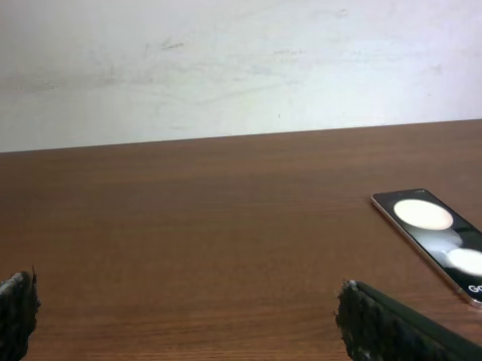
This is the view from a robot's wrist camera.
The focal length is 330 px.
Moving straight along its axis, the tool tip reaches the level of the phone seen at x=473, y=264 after 16.6 cm.
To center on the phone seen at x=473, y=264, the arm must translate right.
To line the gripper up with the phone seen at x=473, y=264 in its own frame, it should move 26.1 cm right and 13.0 cm down.
